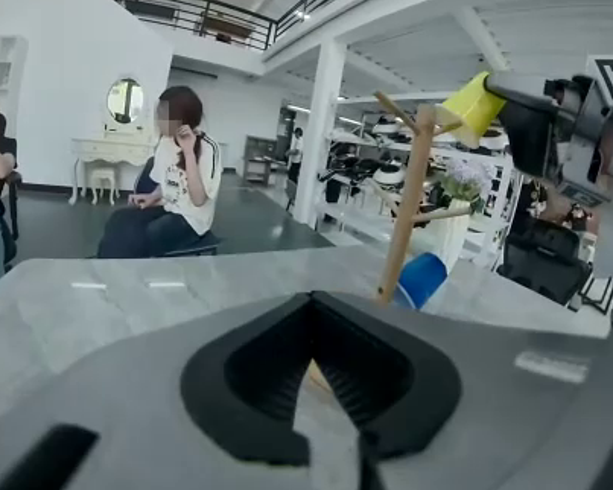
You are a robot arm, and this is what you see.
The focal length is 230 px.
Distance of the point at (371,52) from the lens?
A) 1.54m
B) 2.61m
B) 2.61m
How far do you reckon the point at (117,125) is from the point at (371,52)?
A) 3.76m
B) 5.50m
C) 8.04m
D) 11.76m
A) 3.76m
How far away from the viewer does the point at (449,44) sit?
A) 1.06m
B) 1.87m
B) 1.87m
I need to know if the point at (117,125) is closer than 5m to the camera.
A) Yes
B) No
A) Yes
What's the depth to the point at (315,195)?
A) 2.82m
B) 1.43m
A) 2.82m
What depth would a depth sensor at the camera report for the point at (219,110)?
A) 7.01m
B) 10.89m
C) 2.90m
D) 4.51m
D) 4.51m
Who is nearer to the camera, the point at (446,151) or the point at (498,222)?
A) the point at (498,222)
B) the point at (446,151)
A) the point at (498,222)
